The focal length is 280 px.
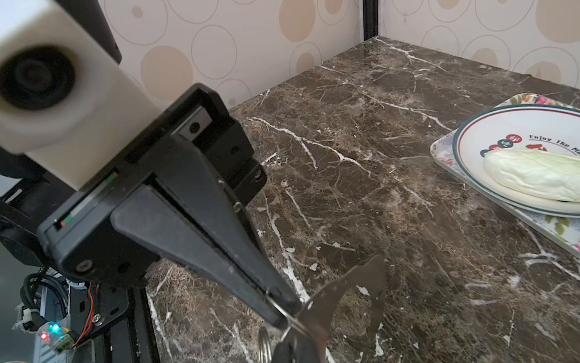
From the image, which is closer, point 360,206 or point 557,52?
point 360,206

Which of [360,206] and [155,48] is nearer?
[360,206]

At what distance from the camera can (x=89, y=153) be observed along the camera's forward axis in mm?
123

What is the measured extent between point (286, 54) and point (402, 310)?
2.102ft

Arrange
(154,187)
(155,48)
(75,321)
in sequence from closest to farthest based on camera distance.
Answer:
(154,187), (75,321), (155,48)

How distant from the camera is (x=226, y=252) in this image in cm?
11.4

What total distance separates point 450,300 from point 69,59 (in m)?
0.328

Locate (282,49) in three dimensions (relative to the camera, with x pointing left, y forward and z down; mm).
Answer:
(18, 733, -309)

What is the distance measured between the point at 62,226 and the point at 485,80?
25.22 inches

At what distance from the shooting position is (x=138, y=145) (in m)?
0.136

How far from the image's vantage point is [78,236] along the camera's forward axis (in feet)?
0.386

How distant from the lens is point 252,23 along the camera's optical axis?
0.668 meters

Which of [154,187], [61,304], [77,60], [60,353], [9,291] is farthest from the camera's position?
[9,291]

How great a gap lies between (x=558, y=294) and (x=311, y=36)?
70.1 centimetres

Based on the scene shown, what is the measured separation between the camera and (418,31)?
2.324ft

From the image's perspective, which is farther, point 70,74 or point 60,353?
point 60,353

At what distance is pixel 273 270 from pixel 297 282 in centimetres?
22.6

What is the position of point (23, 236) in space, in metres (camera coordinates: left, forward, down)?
(0.264, 0.285, 0.051)

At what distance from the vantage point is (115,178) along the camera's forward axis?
5.02 inches

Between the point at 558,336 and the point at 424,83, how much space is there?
45.0 cm

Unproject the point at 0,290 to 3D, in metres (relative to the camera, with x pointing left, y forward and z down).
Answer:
(0.422, 0.417, 0.149)

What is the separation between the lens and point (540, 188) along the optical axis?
0.304 m

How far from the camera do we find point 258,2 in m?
0.655
